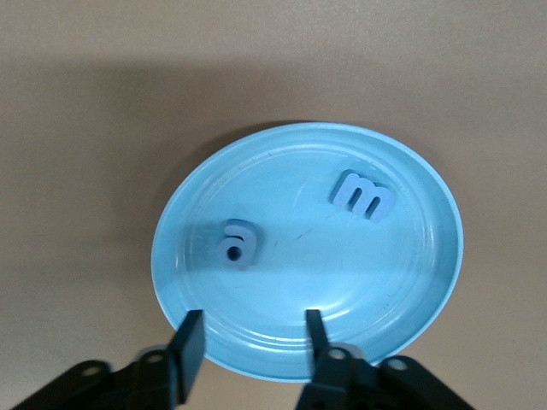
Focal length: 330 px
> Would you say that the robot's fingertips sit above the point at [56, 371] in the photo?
Yes.
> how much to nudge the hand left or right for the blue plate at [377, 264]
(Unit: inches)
Around 3.3 in to the right.
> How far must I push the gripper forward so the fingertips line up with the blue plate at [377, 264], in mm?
Around 71 mm to go.
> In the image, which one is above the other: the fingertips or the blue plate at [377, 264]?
The blue plate at [377, 264] appears above the fingertips in the image.
